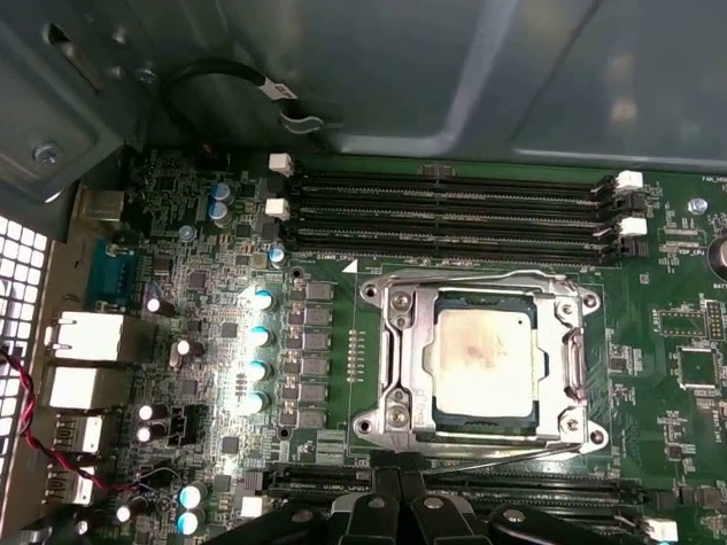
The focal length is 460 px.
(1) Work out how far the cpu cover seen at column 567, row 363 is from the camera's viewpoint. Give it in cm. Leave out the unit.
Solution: 18.4
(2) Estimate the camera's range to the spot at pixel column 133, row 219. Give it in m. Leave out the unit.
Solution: 0.187
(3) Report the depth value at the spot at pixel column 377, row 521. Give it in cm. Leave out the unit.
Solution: 9.4
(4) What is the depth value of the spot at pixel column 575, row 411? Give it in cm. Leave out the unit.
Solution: 18.0
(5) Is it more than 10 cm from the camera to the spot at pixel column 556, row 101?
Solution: Yes
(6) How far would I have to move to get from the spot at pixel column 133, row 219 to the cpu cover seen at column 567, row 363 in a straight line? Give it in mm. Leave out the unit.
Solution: 187
